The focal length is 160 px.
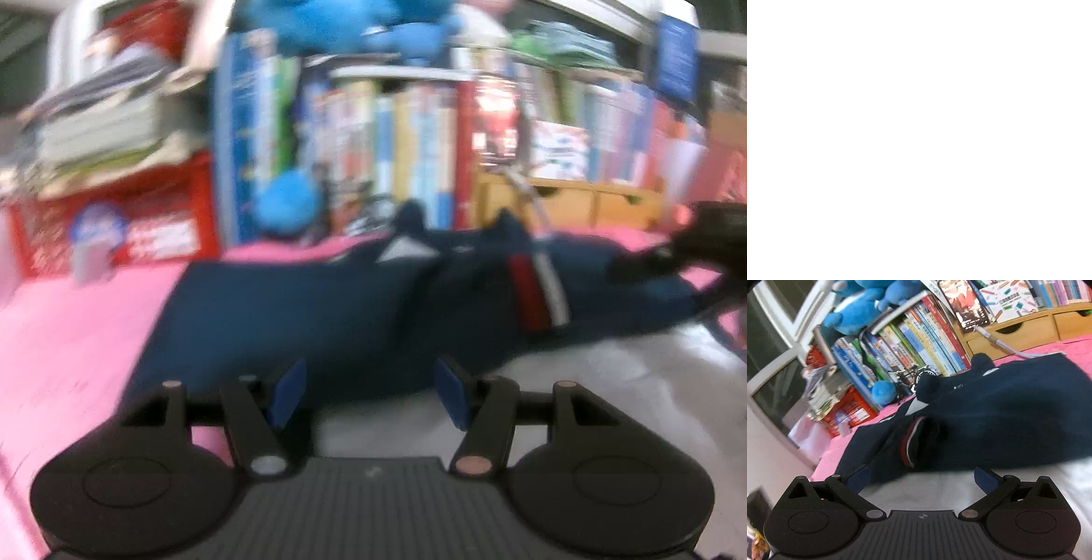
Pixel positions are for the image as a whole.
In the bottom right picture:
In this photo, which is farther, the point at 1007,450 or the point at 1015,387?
the point at 1015,387

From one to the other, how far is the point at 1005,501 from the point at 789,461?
78.0 cm

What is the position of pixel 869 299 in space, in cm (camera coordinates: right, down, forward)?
(-14.1, -33.6, 34.2)

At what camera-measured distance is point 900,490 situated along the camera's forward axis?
0.22 m

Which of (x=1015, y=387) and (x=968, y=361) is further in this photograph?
(x=968, y=361)

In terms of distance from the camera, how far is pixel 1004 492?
6.7cm

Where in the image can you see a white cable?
(1006,348)

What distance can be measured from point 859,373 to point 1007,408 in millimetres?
435

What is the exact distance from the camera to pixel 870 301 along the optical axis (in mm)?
347

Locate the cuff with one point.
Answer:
[908,445]

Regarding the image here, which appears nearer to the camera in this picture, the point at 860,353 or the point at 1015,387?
the point at 1015,387

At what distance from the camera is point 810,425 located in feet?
2.14

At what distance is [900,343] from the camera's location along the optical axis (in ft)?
1.38

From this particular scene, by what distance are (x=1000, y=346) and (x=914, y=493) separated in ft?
1.14

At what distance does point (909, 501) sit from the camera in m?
0.20

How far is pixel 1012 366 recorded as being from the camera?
0.755ft

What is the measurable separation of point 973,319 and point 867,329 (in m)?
0.29

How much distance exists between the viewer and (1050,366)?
0.18m

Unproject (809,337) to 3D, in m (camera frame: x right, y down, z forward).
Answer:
(-0.577, -0.441, 0.626)
